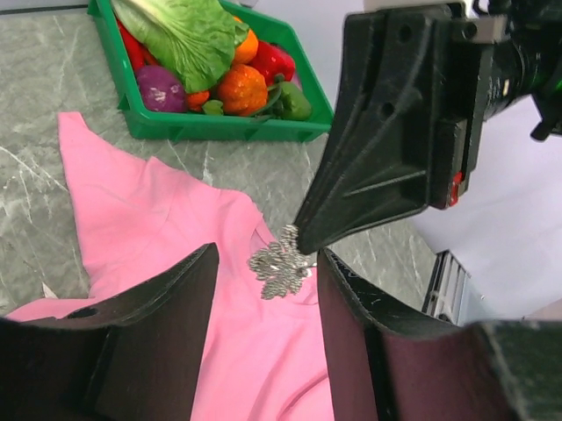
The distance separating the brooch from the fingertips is 2 cm.
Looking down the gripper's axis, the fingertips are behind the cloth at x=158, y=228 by 14 cm.
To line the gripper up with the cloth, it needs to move 13 cm to the left.
